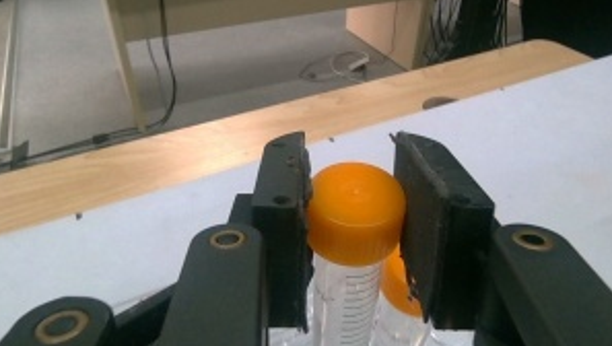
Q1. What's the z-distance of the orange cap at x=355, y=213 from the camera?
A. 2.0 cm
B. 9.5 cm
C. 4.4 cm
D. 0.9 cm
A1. B.

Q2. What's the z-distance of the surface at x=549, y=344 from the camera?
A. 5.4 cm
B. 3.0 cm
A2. A.

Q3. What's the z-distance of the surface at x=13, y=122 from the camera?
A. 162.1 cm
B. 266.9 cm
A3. A.

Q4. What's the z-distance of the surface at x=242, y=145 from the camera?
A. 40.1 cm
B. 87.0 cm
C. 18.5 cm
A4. A.

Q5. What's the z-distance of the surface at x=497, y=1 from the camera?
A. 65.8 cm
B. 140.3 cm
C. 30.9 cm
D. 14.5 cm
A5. B.

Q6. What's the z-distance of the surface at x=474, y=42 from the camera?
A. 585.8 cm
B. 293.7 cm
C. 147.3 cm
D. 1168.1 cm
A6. C.

